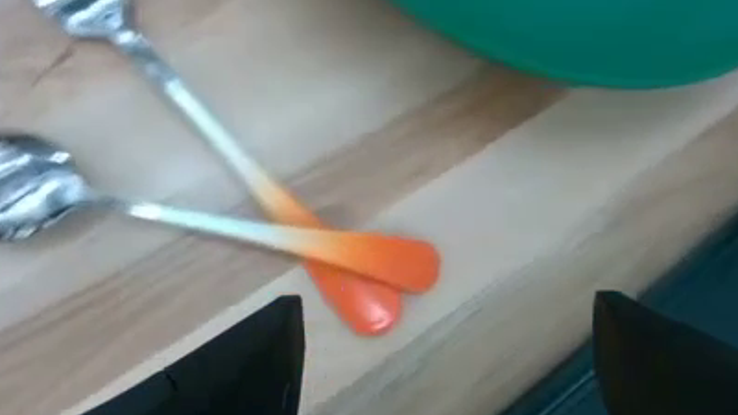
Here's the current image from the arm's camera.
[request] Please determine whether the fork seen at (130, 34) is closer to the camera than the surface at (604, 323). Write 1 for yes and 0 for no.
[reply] 0
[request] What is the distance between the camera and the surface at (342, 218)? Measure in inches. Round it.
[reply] About 9 in.
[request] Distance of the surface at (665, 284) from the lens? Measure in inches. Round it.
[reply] Estimated at 9 in.
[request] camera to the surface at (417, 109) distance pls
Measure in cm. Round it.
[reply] I'd estimate 24 cm.
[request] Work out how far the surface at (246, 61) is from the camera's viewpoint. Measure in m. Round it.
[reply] The camera is 0.24 m from the surface at (246, 61).
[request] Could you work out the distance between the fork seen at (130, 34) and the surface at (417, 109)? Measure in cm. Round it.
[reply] 11 cm
